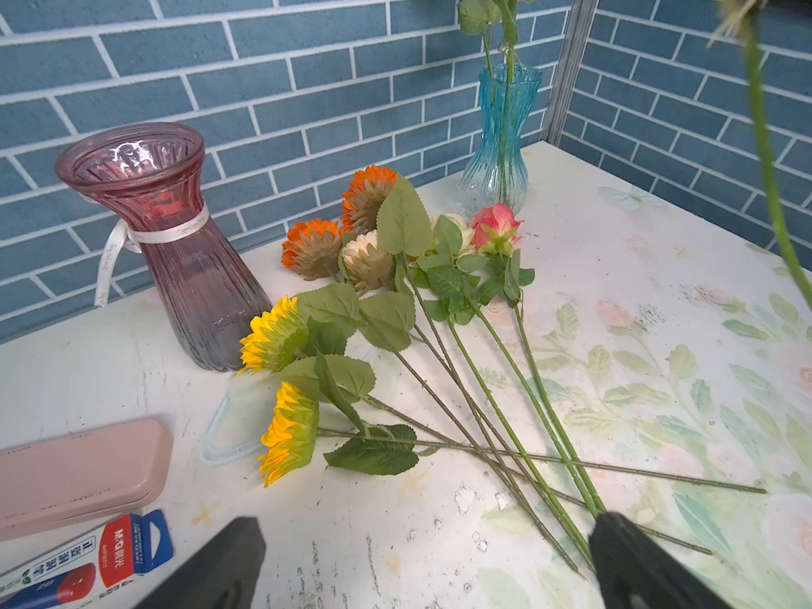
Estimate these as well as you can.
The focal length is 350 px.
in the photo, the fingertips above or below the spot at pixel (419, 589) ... above
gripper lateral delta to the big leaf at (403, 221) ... left: 1 inch
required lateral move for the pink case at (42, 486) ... left
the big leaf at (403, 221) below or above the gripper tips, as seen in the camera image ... above
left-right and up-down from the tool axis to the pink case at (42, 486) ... left: 13 inches, down: 6 inches
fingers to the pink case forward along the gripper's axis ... 6 inches
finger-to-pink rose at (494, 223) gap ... 18 inches
